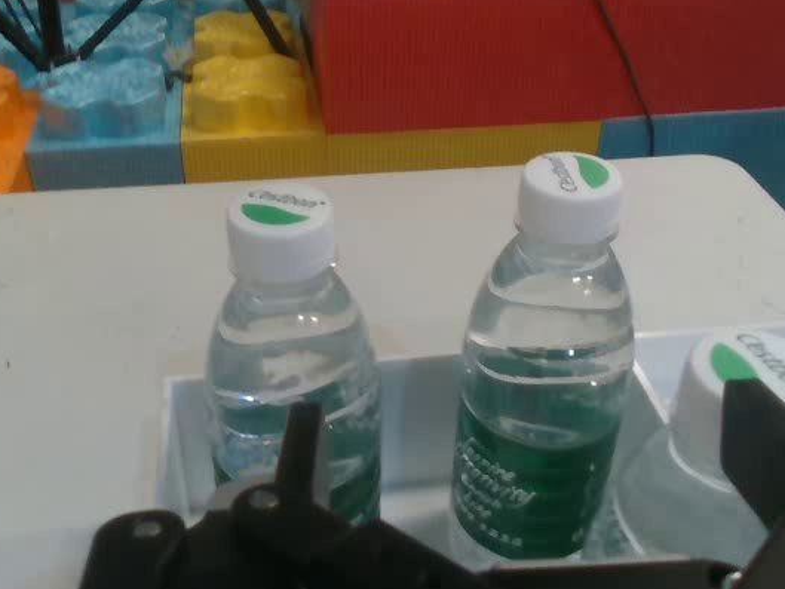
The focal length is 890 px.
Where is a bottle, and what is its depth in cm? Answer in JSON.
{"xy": [551, 337], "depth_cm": 29.7}
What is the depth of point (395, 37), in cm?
88.3
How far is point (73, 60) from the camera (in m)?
0.982
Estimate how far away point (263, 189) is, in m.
0.274
